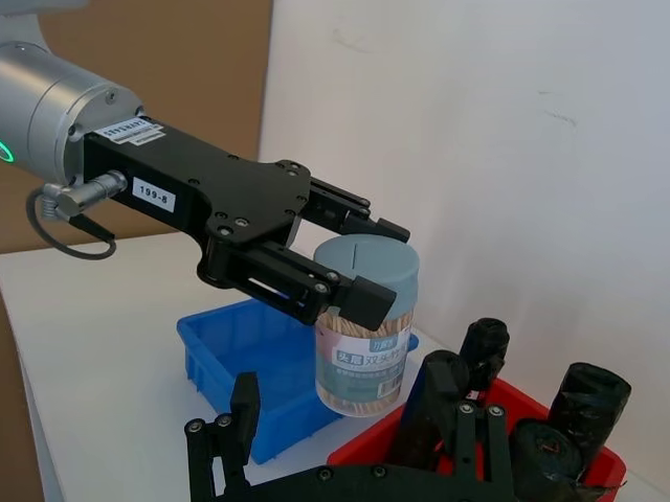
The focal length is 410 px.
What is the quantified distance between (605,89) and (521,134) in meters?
0.092

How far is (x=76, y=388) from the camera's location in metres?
0.441

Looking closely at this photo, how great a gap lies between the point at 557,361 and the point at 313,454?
1.047 feet

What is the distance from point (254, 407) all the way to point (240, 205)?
0.263 feet

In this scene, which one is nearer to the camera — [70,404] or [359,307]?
[359,307]

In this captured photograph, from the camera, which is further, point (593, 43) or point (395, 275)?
point (593, 43)

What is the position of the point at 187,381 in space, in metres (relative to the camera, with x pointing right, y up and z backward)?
(-0.168, -0.149, -0.472)

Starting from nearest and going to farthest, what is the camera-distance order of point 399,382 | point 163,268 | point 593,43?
point 399,382 → point 593,43 → point 163,268

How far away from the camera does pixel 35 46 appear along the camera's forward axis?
0.183m

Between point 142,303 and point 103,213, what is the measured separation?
0.229m

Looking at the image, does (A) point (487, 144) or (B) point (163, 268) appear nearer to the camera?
(A) point (487, 144)

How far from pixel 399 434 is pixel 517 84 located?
0.405 metres

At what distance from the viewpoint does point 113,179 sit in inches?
6.75

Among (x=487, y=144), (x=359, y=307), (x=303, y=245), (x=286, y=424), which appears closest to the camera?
(x=359, y=307)

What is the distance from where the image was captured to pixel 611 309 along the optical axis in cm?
44.9

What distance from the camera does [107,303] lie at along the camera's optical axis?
572mm

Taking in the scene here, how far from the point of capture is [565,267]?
0.476 metres

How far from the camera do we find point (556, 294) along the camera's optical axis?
1.609 ft

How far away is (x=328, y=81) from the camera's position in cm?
69.6

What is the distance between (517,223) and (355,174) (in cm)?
28.3

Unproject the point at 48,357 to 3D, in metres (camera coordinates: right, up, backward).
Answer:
(-0.330, -0.123, -0.473)

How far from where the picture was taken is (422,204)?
1.992ft

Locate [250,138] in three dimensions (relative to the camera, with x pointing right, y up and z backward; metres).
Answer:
(-0.172, 0.234, -0.852)
